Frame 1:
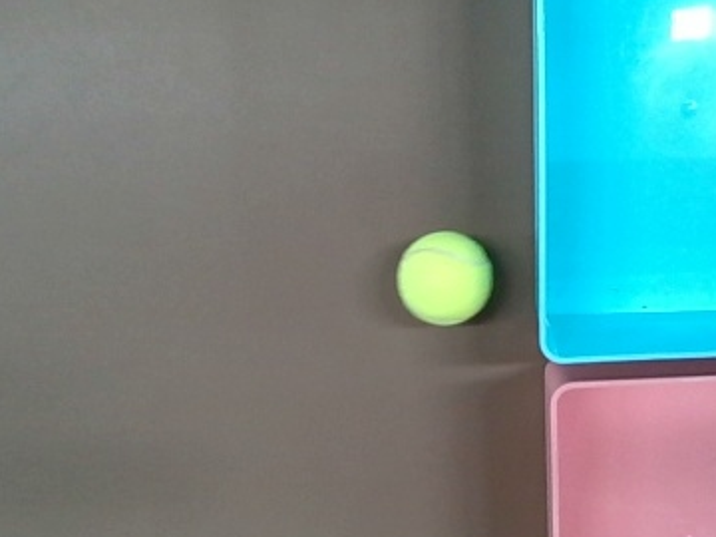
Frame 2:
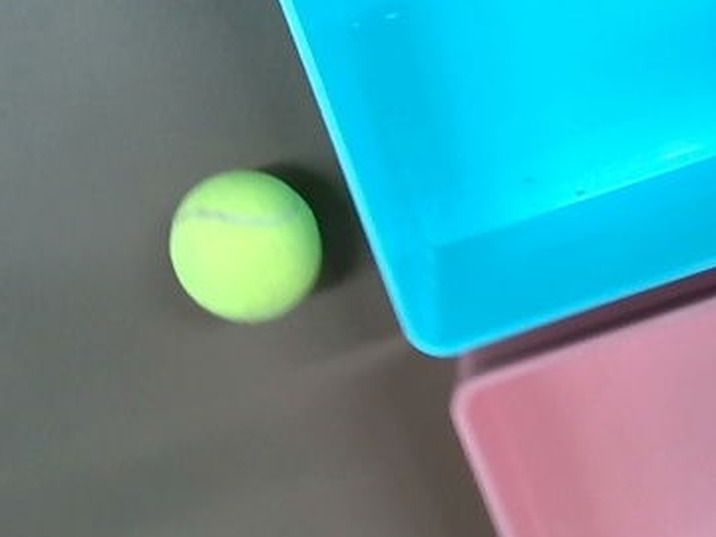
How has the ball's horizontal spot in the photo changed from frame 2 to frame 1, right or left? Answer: right
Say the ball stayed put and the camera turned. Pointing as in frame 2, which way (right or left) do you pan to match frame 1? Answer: left
